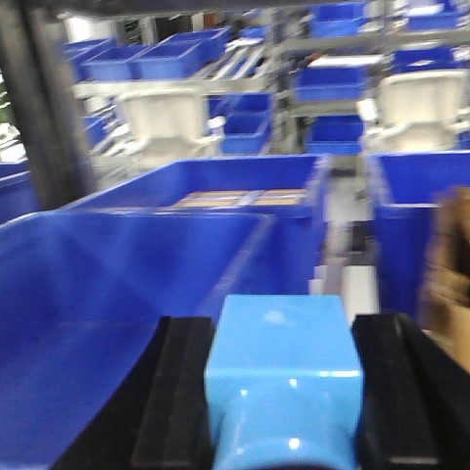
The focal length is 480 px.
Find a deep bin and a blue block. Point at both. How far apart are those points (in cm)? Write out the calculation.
Deep bin: pixel (405, 181), depth ≈ 96.0 cm
Blue block: pixel (284, 376), depth ≈ 9.3 cm
Gap across the image ≈ 27.0 cm
Depth gap = 96.0 - 9.3 = 86.7 cm
Total distance = √(gap across the image² + depth gap²) = √(27.0² + 86.7²) = 90.8 cm
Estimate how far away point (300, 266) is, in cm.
59.0
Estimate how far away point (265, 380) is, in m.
0.093
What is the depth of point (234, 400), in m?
0.092
